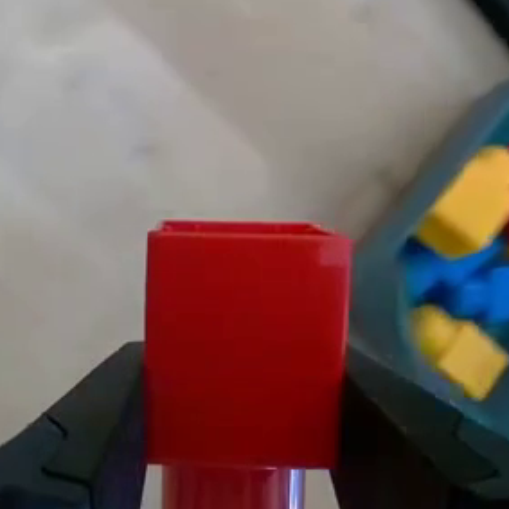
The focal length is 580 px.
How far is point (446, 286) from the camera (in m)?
0.328
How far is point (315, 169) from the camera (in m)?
0.326
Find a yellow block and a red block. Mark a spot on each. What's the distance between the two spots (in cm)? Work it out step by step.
Yellow block: at (473, 207), depth ≈ 29.0 cm
Red block: at (245, 304), depth ≈ 8.8 cm
Difference in the image plane ≈ 14.2 cm
Depth difference = 29.0 - 8.8 = 20.2 cm
Distance = √(difference in the image plane² + depth difference²) = √(14.2² + 20.2²) = 24.7 cm
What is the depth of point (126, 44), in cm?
28.9
